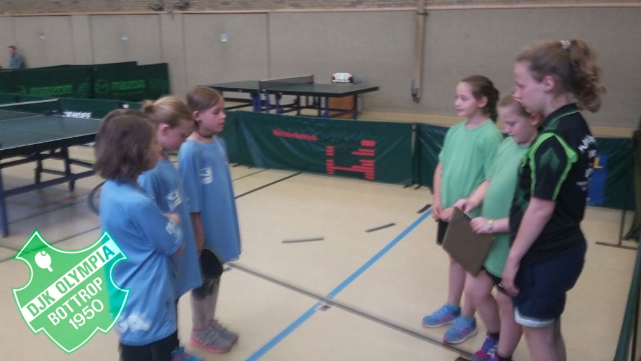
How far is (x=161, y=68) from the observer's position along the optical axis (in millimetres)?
13805

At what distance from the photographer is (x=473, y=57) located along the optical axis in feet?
33.0

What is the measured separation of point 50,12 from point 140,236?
17216mm

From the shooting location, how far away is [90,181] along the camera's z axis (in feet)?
22.8

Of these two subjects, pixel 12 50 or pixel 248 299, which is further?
pixel 12 50

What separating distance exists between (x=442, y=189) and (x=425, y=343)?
3.10ft

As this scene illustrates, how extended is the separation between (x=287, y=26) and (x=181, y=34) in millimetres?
3465

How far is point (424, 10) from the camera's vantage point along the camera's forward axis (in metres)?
10.3

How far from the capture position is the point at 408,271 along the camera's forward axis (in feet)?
13.3

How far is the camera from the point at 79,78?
12.0 metres

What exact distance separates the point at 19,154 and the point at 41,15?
535 inches

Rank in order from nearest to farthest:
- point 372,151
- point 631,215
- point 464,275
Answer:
point 464,275, point 631,215, point 372,151

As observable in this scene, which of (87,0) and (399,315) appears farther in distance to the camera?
(87,0)

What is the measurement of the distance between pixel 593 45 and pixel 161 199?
913cm

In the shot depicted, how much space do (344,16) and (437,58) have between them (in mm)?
2399

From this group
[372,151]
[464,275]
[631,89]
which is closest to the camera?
[464,275]

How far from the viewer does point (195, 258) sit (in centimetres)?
237

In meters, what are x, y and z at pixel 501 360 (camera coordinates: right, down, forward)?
(0.89, 0.89, 2.46)

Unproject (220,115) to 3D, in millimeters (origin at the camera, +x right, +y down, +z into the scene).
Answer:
(-510, -331, 2547)

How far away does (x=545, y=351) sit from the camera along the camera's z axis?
196 cm

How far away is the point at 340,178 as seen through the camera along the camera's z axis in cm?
691

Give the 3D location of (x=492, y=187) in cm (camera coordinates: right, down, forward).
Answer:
(78, 3, 227)
